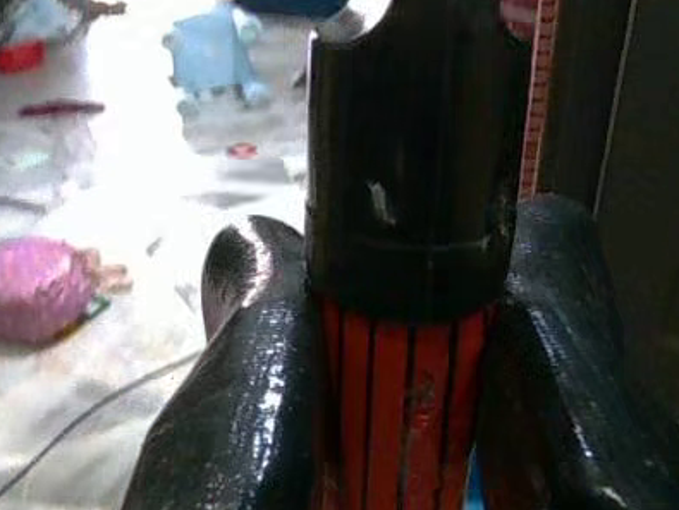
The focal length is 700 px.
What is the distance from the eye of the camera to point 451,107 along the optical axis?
6.4 centimetres

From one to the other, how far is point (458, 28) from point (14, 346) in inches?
57.44

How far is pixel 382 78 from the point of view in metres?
0.064

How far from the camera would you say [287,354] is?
0.228ft

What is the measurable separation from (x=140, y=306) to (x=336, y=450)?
1426 millimetres

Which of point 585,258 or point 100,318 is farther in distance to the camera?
point 100,318

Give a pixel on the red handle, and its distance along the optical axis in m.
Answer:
(397, 483), 0.084 m

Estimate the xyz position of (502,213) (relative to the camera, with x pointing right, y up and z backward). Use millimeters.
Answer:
(16, 4, -71)

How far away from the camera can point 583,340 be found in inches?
2.65

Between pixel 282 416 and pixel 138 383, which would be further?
pixel 138 383

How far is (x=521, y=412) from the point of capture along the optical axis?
0.065 meters

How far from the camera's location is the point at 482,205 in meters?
0.068

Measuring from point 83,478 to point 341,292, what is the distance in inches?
45.20

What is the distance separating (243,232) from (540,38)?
82.9 cm

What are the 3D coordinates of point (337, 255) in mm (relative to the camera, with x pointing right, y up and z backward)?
(0, 0, -72)

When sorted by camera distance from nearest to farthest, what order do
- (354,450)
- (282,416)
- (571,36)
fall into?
(282,416)
(354,450)
(571,36)

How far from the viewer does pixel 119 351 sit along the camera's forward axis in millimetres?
1333

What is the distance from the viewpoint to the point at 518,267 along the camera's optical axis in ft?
0.263
